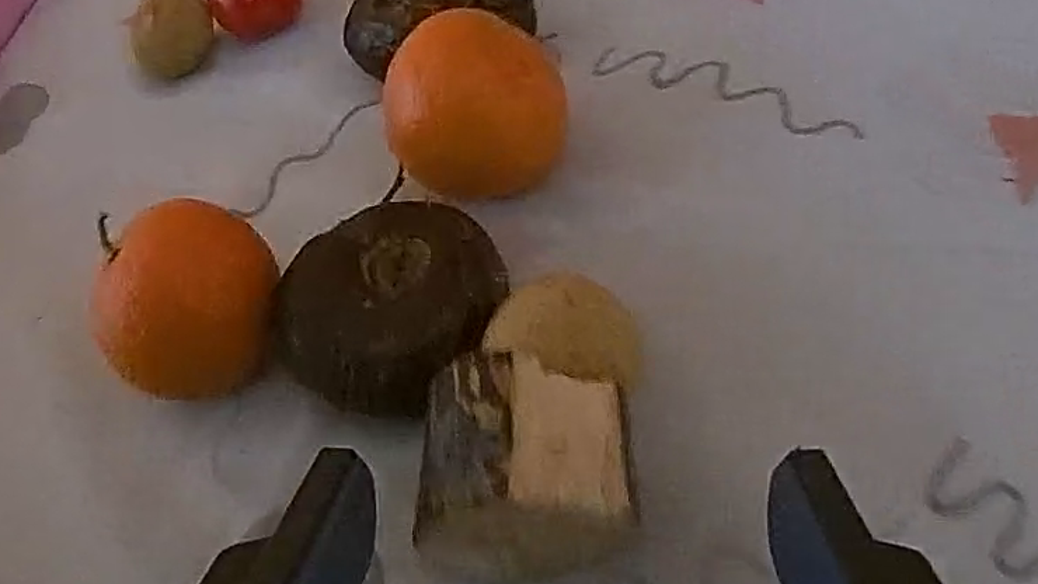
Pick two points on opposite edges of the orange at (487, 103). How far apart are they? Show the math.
Actual size ≈ 3.9 cm
Edges: (382, 103), (565, 103)
Size in the image = 565 - 382 = 183 px
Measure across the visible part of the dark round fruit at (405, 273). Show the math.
Actual size ≈ 4.3 cm
Edges: (314, 392), (455, 209)
Size in the image = √((455 - 314)² + (392 - 209)²) = 231 px
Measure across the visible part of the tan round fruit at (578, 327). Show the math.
Actual size ≈ 2.4 cm
Edges: (505, 303), (639, 348)
Size in the image = √((639 - 505)² + (348 - 303)²) = 141 px
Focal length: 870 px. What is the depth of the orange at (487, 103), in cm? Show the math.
Depth = focal length × actual size / size in the image = 870 × 3.9 / 183 = 18.5 cm
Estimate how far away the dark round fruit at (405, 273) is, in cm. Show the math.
Depth = focal length × actual size / size in the image = 870 × 4.3 / 231 = 16.2 cm
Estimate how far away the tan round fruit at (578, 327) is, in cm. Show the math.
Depth = focal length × actual size / size in the image = 870 × 2.4 / 141 = 14.8 cm
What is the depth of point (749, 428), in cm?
14.7
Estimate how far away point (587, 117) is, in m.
0.202
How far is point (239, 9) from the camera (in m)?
0.231
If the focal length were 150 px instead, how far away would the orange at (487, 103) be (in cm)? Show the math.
Depth = focal length × actual size / size in the image = 150 × 3.9 / 183 = 3.2 cm
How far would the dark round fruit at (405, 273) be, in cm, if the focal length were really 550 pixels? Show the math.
Depth = focal length × actual size / size in the image = 550 × 4.3 / 231 = 10.2 cm
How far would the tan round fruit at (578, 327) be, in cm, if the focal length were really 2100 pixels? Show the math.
Depth = focal length × actual size / size in the image = 2100 × 2.4 / 141 = 35.7 cm
